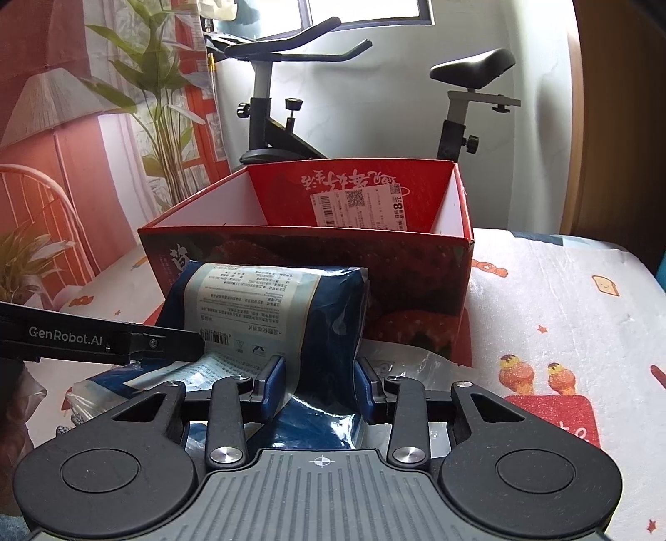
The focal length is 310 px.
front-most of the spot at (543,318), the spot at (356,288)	The spot at (356,288)
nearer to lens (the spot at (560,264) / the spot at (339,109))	The spot at (560,264)
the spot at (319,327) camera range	160 mm
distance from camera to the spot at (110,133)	474 mm
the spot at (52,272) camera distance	409 mm
